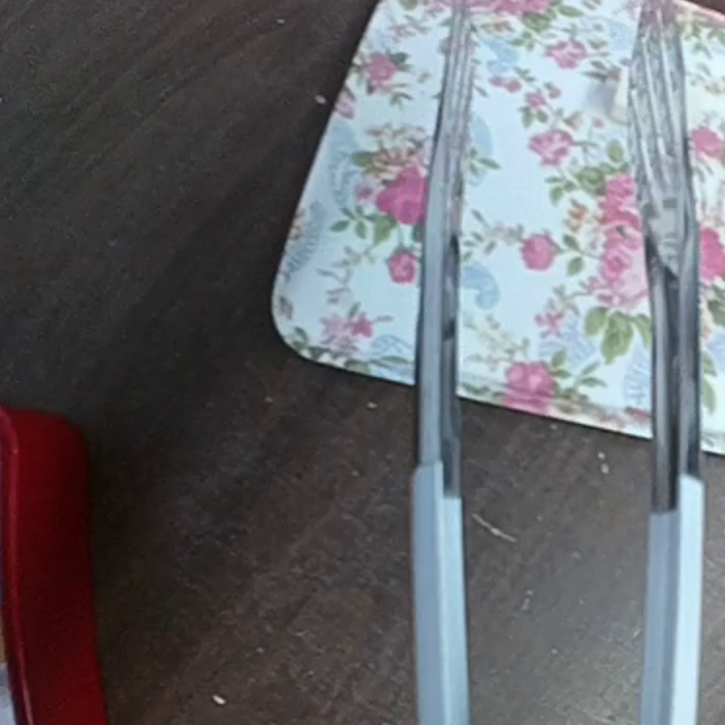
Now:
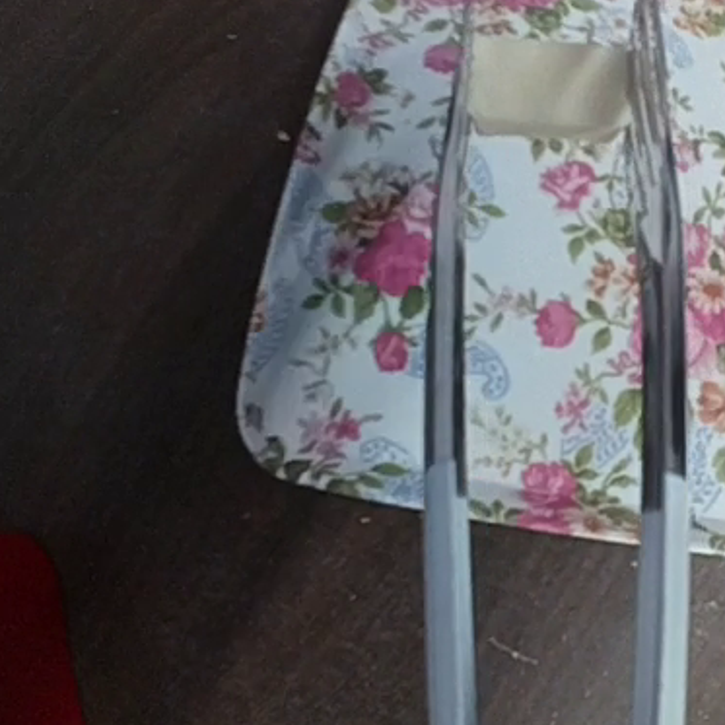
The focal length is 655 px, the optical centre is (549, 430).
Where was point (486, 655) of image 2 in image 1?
[470, 531]
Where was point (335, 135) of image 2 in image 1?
[365, 99]
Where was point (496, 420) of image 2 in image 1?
[486, 325]
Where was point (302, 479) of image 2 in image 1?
[322, 358]
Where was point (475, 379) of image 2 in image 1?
[470, 292]
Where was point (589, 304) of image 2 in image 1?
[566, 238]
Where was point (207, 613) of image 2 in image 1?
[223, 486]
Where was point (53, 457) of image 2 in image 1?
[97, 349]
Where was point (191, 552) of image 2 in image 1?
[215, 432]
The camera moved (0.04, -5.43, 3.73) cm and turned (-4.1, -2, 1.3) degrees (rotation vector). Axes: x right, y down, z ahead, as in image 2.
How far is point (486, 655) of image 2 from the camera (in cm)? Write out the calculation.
In image 1: (470, 531)
Lens distortion: too large to triangulate
Estimated depth ≈ 21.0 cm
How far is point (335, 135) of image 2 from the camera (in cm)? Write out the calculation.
In image 1: (365, 99)
Lens distortion: too large to triangulate
Estimated depth ≈ 19.8 cm
